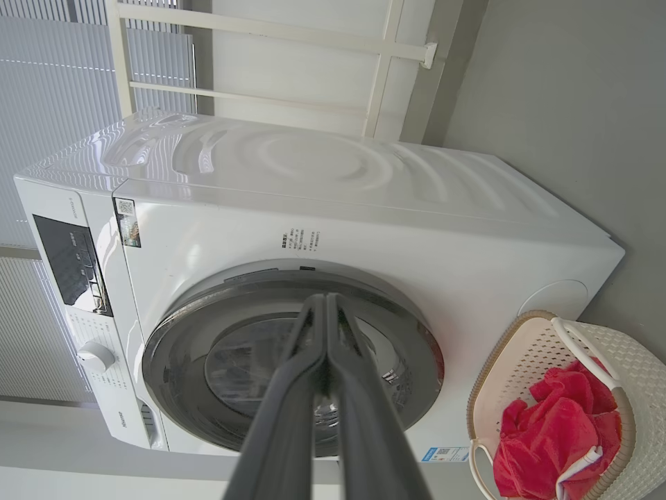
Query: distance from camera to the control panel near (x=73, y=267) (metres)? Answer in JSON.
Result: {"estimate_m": 0.459}
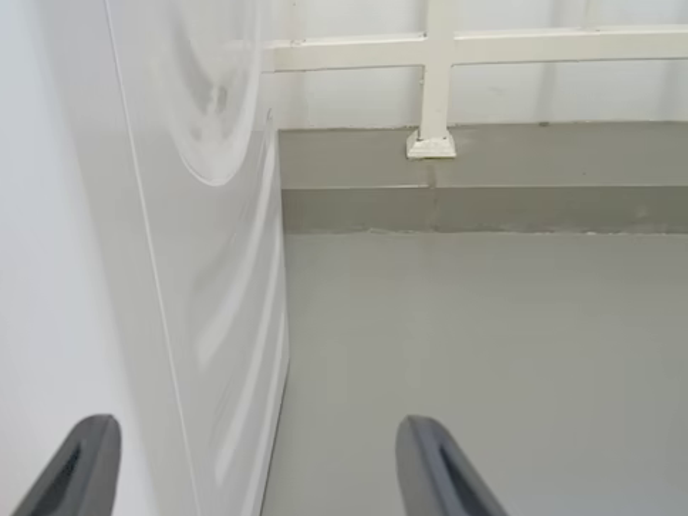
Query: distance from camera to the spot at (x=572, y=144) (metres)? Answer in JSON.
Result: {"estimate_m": 1.258}
